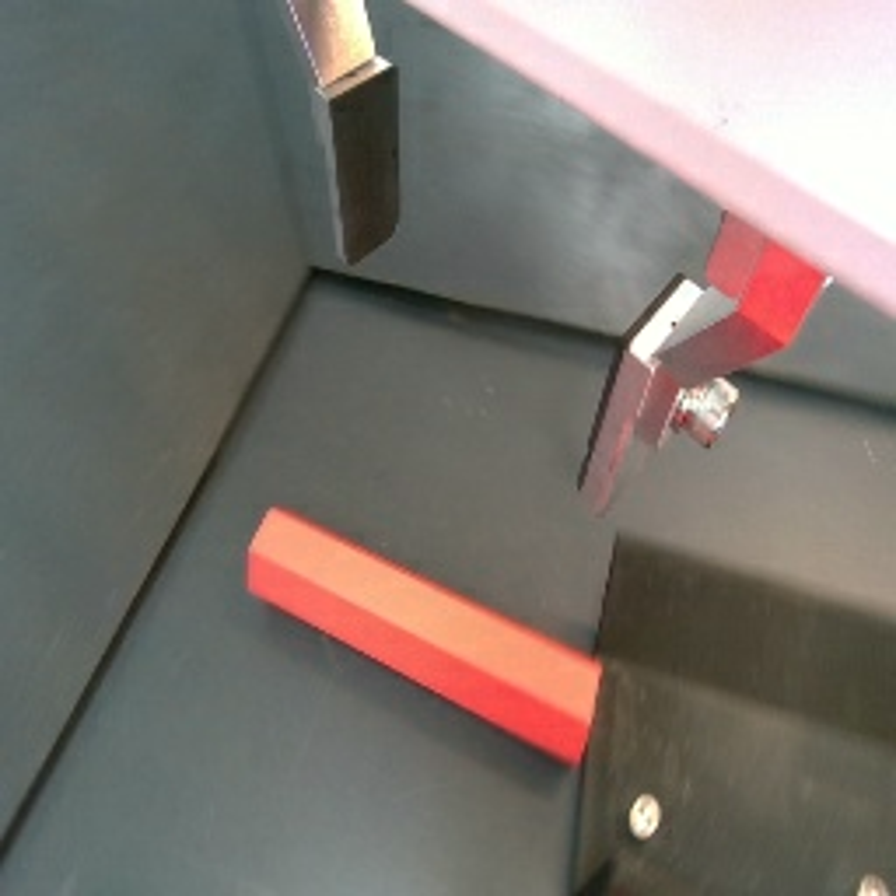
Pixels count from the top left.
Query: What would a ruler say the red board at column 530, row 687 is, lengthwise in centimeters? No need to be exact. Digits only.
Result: 15
